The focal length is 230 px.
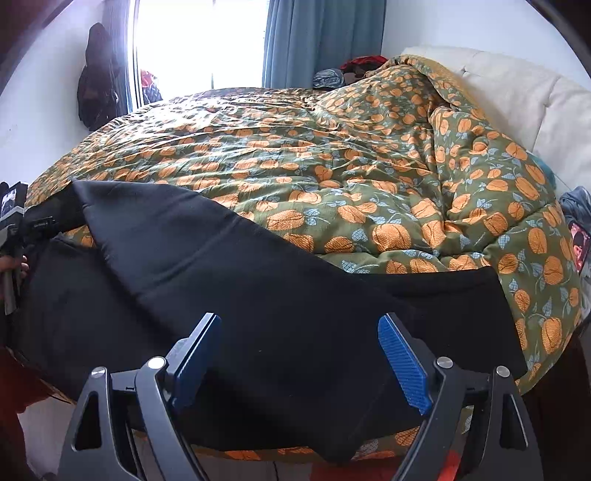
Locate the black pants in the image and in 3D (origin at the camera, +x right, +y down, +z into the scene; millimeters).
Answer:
(259, 296), at (-32, 33, 177)

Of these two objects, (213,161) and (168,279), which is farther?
(213,161)

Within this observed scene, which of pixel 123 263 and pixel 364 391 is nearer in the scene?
pixel 364 391

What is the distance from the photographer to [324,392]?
132mm

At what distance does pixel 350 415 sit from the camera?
4.81 inches

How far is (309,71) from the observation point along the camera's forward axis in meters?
1.65

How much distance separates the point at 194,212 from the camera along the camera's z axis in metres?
0.25

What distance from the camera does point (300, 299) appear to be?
0.582 feet

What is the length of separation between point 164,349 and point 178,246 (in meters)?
0.11

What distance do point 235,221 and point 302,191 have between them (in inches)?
5.07

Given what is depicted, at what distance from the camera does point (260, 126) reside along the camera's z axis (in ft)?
1.87

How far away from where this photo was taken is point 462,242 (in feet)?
0.77

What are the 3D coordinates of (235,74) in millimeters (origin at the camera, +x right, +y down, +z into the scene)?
(-710, -1996, 1880)

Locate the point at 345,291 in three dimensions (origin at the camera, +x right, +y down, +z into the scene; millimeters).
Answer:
(38, 31, 183)

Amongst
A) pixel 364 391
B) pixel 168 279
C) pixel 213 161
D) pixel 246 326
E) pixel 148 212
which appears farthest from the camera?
pixel 213 161

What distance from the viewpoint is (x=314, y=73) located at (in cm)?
172.1

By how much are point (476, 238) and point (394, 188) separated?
0.17 m

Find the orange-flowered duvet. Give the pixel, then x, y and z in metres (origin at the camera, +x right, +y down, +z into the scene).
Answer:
[332,167], at (0.065, -0.169, 0.415)

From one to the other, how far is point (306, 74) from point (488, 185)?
2154mm
